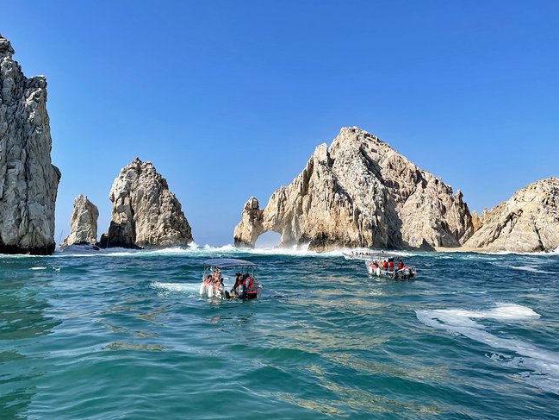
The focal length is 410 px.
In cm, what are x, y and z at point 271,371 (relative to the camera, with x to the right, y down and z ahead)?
(-25, 499, 1263)

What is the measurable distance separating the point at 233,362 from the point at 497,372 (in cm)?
864

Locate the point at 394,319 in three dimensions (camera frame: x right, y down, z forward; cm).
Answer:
(593, 564, 2118)

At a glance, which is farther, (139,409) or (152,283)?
(152,283)

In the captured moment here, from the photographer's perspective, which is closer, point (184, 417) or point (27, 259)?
point (184, 417)

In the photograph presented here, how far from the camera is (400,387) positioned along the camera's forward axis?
11767 mm

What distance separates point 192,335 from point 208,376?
5375 mm

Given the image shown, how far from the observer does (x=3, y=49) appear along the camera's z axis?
74595 millimetres

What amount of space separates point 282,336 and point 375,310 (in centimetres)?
838

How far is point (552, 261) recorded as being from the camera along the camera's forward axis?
6501 centimetres

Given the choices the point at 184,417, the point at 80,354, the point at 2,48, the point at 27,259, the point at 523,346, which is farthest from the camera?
the point at 2,48

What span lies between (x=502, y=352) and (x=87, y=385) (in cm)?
1464

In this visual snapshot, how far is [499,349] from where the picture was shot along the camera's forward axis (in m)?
16.2

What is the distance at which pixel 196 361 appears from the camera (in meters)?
13.2

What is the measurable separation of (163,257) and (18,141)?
32.0m

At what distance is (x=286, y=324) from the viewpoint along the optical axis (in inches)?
775

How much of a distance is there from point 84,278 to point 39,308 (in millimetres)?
15067

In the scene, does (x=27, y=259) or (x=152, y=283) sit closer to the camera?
(x=152, y=283)

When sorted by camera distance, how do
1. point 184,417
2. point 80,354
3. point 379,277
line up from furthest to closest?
1. point 379,277
2. point 80,354
3. point 184,417

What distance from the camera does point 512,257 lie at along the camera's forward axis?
255 ft

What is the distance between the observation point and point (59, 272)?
133 feet

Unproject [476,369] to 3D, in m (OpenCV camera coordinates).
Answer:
(6.55, 5.30, 13.76)

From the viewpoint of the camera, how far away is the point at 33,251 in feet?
214
